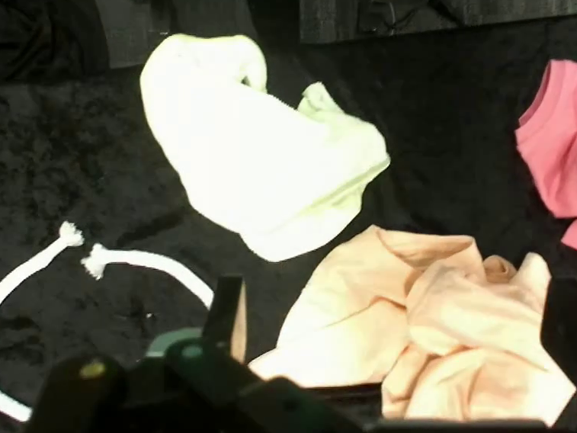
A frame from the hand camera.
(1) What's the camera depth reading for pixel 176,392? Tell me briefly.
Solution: 10.9 cm or so.
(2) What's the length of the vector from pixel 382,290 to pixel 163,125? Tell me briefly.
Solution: Looks like 25.9 cm.
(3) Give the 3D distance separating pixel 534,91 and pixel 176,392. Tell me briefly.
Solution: Looks like 51.5 cm.
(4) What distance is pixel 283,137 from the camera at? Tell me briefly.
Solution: About 48.8 cm from the camera.
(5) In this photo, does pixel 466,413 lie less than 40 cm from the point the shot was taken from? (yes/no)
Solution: no
